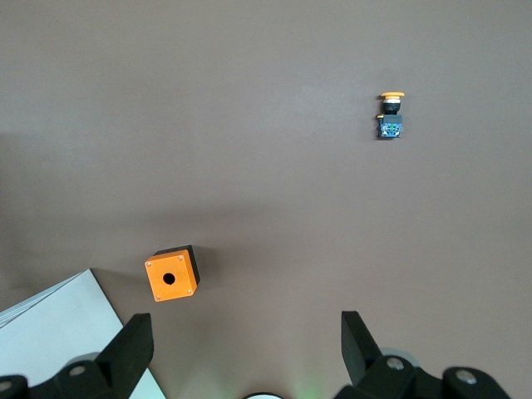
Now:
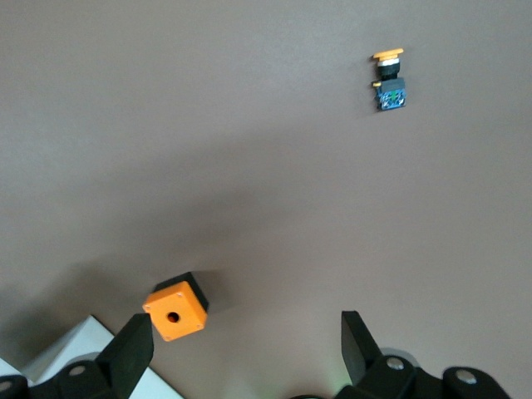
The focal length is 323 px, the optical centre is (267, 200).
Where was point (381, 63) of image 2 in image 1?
[385, 100]
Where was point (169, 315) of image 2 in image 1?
[165, 276]
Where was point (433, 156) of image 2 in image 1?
[416, 185]
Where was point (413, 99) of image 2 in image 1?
[408, 133]
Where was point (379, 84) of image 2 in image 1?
[382, 116]
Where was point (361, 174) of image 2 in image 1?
[355, 188]
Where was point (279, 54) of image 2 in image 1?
[308, 78]
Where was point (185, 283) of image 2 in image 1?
[186, 251]
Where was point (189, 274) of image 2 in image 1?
[190, 247]
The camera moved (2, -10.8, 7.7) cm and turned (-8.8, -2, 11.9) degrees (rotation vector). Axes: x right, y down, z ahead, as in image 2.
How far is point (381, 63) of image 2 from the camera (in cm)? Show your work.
Match in image 1: (385, 100)
Lens distortion: small
Without the rotation = (385, 100) rotated by (8.8, 2, -11.9) degrees = (376, 15)
Disparity in y = 15 - 63 = -48 px
Pixels from centre = 15 - 200 = -185 px
Depth = (focal length × move down - pixels from centre × move ahead) / disparity = (323 × (-10.8) - (-185) × 7.7) / (-48) = (-3488.4 - (-1424.5)) / (-48) = -2063.9 / (-48) = 43.0 cm
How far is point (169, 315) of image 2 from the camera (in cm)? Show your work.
Match in image 1: (165, 276)
Lens distortion: small
Without the rotation = (165, 276) rotated by (8.8, 2, -11.9) degrees = (192, 242)
Disparity in y = 242 - 315 = -73 px
Pixels from centre = 242 - 200 = 42 px
Depth = (focal length × move down - pixels from centre × move ahead) / disparity = (323 × (-10.8) - 42 × 7.7) / (-73) = (-3488.4 - 323.4) / (-73) = -3811.8 / (-73) = 52.2 cm
